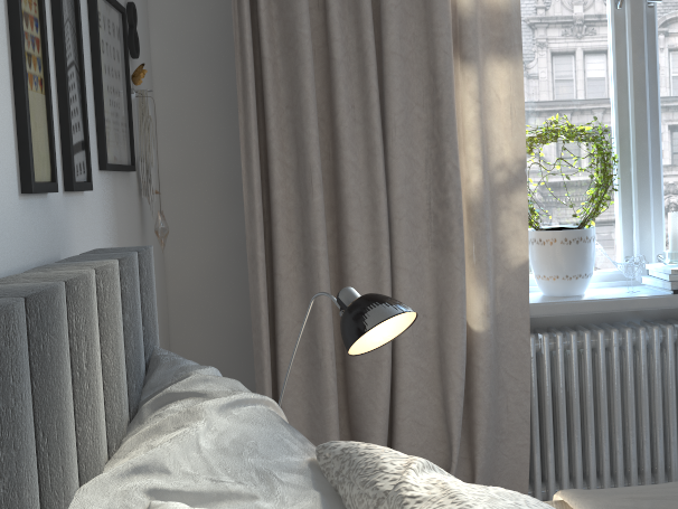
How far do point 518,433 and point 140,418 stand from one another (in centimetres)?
166

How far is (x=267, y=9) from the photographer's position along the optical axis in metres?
2.81

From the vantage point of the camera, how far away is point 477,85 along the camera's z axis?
281cm

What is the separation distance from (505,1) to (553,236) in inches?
28.5

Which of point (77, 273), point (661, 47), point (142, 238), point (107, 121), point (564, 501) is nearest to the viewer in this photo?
point (77, 273)

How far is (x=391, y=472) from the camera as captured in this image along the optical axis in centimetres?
146

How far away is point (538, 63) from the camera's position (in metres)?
3.19

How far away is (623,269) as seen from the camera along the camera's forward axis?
3228 millimetres

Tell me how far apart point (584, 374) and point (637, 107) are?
2.90 feet

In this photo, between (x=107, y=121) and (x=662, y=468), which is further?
(x=662, y=468)

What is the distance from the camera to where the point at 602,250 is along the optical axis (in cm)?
325

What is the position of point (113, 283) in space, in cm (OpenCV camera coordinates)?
(-33, 4, 150)

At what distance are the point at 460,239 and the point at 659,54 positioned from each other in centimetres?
103

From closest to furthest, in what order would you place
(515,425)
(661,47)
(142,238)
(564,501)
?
(564,501) < (142,238) < (515,425) < (661,47)

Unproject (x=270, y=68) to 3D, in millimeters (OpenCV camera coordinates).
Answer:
(-193, -523, 2802)

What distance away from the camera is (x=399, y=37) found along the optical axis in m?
2.80

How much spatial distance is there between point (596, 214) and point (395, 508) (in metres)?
1.98

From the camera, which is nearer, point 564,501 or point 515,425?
point 564,501

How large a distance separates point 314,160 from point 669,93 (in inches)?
50.1

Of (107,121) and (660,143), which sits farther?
(660,143)

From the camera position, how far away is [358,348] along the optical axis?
2007 millimetres

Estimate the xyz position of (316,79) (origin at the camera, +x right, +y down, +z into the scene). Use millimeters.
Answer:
(-66, -506, 2873)

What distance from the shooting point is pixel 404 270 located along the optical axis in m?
2.83
